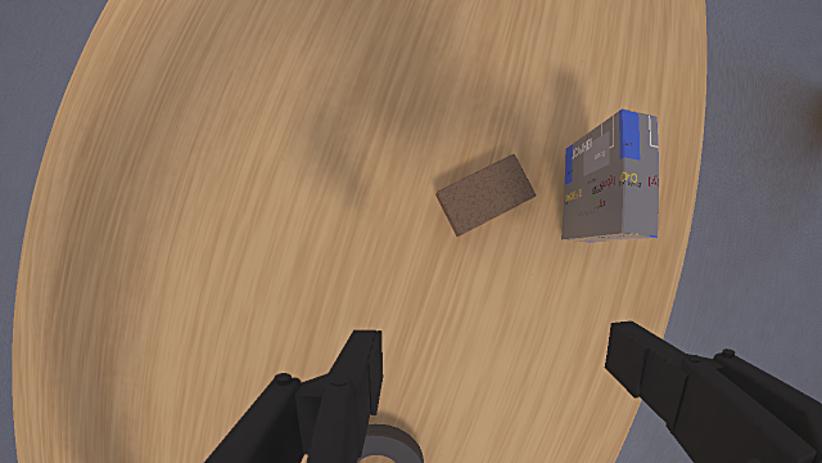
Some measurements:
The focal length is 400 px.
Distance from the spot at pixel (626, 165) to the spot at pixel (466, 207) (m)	0.101
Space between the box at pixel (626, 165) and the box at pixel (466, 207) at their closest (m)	0.025
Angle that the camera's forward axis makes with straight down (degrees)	3
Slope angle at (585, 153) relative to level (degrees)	90
